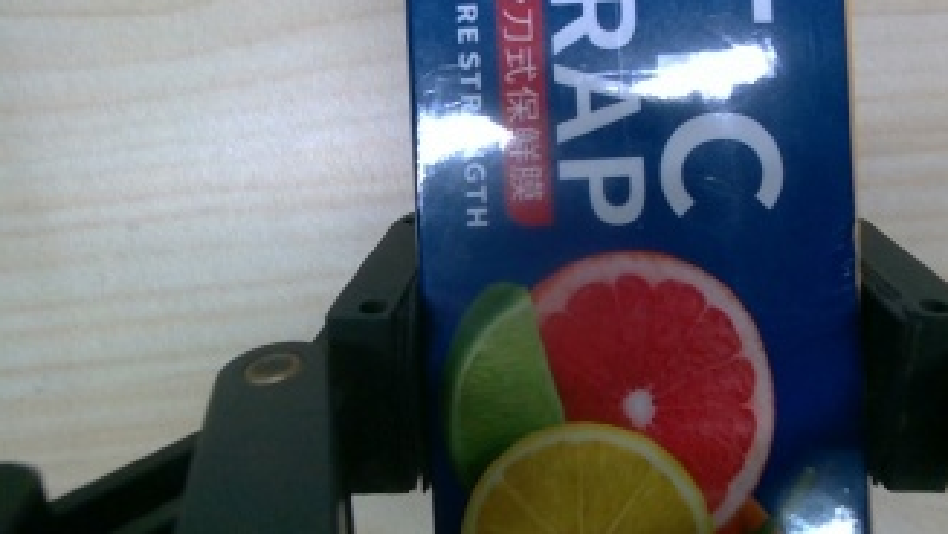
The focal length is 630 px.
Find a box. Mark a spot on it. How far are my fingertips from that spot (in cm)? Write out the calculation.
Where the fingertips would meet: at (619, 251), depth ≈ 11.4 cm
Box: at (636, 192), depth ≈ 7.7 cm
Ahead = object depth − fingertip depth = 7.7 − 11.4 = -3.7 cm
Right of the fingertips ≈ -0.1 cm
Down from the fingertips ≈ -0.9 cm
Straight-line distance = √(ahead² + right² + down²) = √((-3.7)² + (-0.1)² + (-0.9)²) = 3.8 cm
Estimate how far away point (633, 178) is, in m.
0.077
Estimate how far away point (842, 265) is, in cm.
7.8
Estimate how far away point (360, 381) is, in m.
0.072
